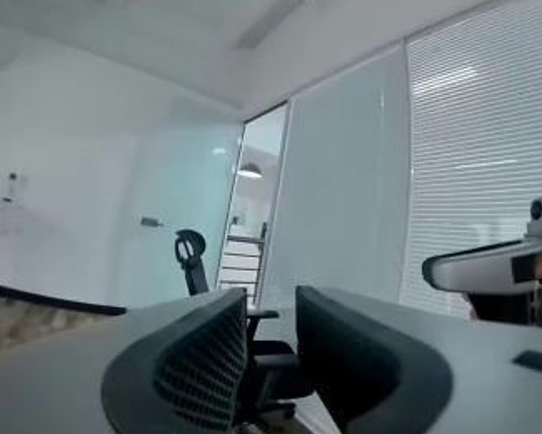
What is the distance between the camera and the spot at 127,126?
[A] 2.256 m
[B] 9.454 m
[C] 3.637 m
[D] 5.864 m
A
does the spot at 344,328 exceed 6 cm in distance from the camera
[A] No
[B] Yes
B
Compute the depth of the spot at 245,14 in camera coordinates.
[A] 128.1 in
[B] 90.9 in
B
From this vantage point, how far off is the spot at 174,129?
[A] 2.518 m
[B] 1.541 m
A
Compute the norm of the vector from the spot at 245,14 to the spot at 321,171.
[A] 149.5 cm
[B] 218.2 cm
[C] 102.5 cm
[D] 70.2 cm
B
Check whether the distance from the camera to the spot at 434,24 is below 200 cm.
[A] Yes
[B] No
A
